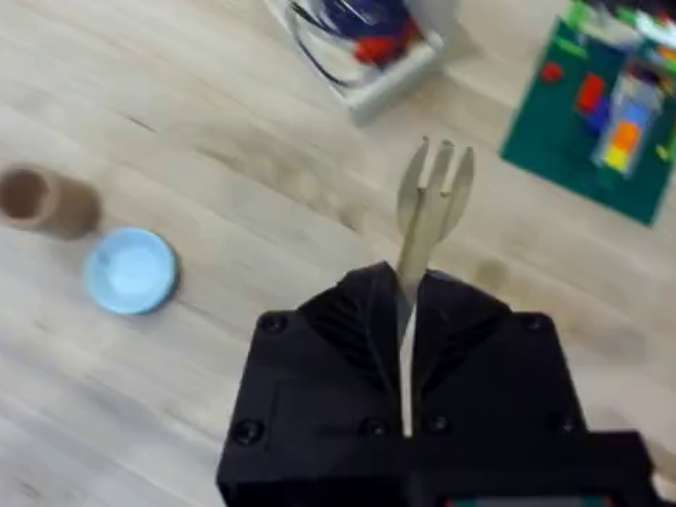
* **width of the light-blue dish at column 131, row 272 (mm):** 86
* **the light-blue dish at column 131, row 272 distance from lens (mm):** 478
